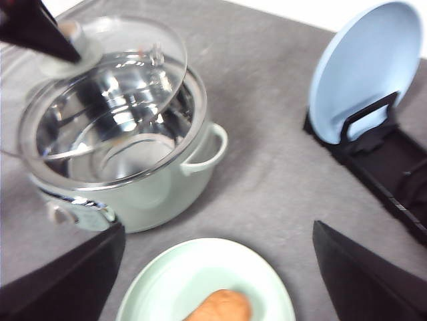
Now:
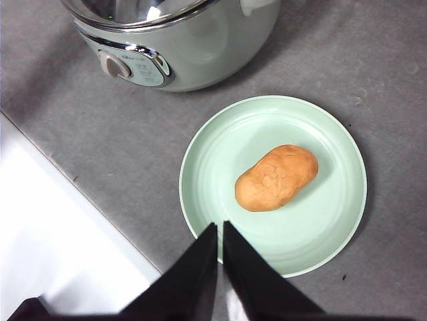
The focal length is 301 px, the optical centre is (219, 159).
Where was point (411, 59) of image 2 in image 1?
[320, 207]
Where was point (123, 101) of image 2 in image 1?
[64, 241]
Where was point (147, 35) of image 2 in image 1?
[98, 193]
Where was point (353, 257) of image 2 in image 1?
out of view
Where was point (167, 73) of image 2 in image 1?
[112, 220]
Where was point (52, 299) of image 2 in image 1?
out of view
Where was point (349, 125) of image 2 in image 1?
[277, 265]
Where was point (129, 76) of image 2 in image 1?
[75, 222]
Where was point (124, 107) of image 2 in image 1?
[65, 247]
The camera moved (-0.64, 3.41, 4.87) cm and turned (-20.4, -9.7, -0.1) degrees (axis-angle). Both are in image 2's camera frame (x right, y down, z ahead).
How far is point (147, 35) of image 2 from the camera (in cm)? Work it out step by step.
In image 1: (98, 193)
Lens distortion: small
With the camera's turn undone = (98, 193) rotated by (20.4, 9.7, 0.1) degrees = (152, 85)
Disparity in y = 85 − 35 = 50 px
Pixels from centre = 85 − 159 = -74 px
Depth = (focal length × move down − pixels from centre × move ahead) / disparity = (301 × 3.41 − (-74) × 4.87) / 50 = (1026.41 − (-360.38)) / 50 = 1386.79 / 50 = 27.7 cm
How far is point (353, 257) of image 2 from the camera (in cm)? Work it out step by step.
In image 1: out of view, so can't triangulate
Estimated depth ≈ 31.3 cm
